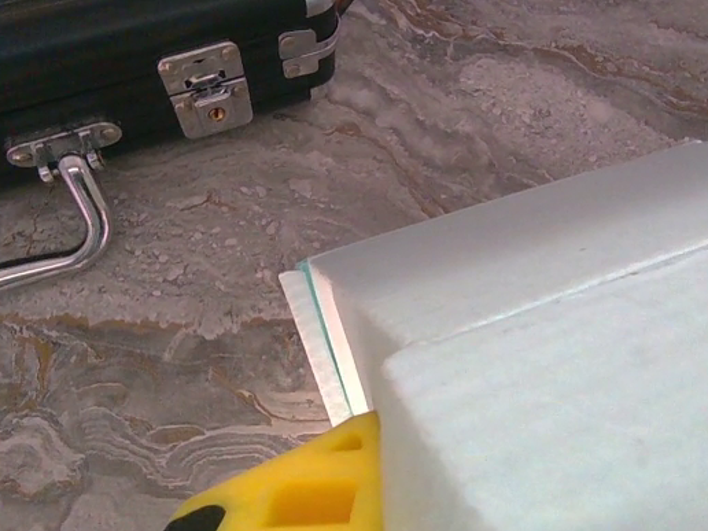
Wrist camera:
Q: The surface at <328, 485> closer than the surface at <161, 188>?
A: yes
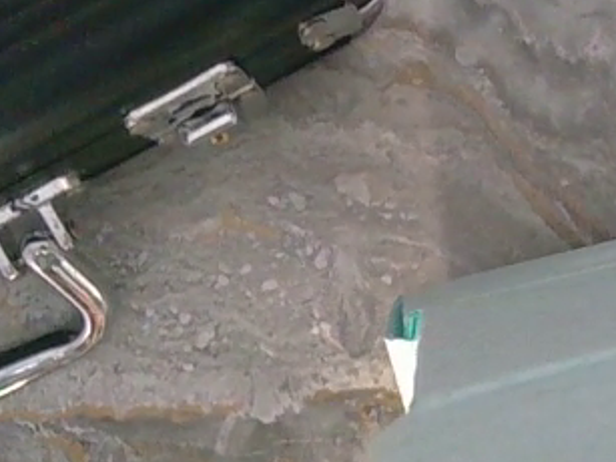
Q: The surface at <328, 19> closer than the surface at <93, 302>?
A: yes
